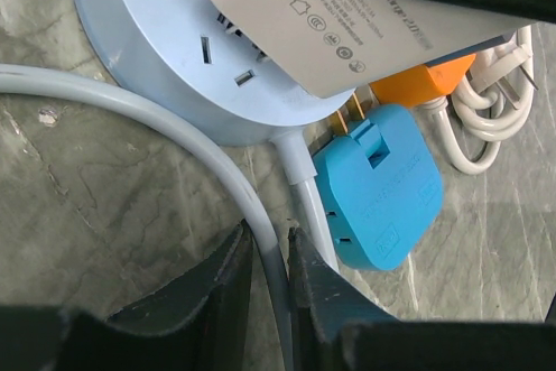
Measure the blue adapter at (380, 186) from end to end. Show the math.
True span ≈ 5.9 cm
Edges: (361, 122), (402, 260)
Span in pixels = √((402 − 361)² + (260 − 122)²) = 144 px
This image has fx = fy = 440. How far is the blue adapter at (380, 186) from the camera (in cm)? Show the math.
Depth = focal length × true span ÷ span in pixels = 440 × 5.9 ÷ 144 = 18.0 cm
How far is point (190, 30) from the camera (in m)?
0.12
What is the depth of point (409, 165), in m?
0.19
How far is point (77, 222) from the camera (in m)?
0.12
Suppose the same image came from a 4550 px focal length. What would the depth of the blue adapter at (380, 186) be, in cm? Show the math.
Depth = focal length × true span ÷ span in pixels = 4550 × 5.9 ÷ 144 = 186.4 cm
